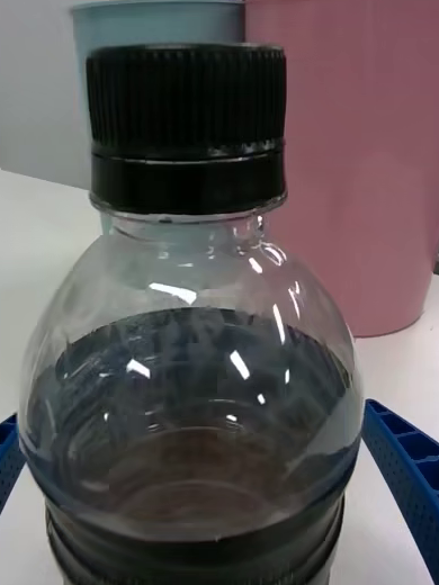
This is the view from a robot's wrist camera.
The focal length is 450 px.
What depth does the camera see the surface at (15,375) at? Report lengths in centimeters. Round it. 28 cm.
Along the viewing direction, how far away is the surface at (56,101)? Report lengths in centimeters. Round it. 149 cm.
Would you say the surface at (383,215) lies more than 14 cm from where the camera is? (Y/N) Y.
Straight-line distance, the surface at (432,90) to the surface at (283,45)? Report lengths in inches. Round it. 3 in.
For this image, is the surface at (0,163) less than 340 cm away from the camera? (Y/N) Y.
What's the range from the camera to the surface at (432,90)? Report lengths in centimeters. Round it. 25 cm.
